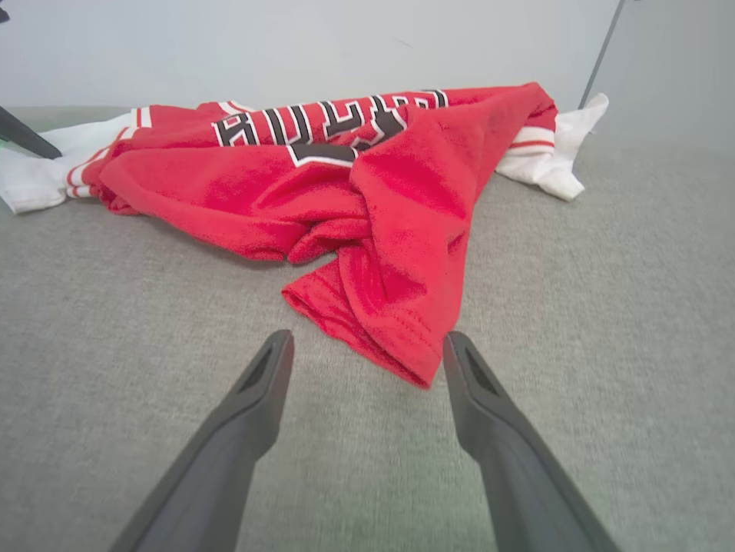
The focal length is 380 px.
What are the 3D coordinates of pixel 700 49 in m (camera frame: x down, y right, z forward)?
(-0.292, 0.429, 0.475)

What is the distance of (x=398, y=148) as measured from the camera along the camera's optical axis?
0.206m

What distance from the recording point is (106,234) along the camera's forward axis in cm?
22.4

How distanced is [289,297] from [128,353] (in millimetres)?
78

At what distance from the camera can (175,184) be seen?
0.206m

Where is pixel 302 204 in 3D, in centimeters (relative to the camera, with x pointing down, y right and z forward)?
(-3.7, -3.4, 19.7)

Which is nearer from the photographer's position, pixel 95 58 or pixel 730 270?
pixel 730 270

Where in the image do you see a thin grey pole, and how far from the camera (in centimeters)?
(607,38), 47.1 centimeters

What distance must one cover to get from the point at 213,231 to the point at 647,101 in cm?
61.8

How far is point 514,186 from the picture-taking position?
275 millimetres

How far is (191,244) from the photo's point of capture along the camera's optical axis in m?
0.219

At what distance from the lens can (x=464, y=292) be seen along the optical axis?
0.203 meters

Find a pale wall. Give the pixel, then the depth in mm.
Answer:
(256, 44), 497 mm

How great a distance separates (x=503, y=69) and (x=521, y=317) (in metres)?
0.437

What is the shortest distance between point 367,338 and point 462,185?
0.337 ft

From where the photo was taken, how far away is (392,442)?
0.500 ft

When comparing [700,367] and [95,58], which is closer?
[700,367]

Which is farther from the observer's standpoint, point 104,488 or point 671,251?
point 671,251

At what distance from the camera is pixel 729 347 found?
189 mm
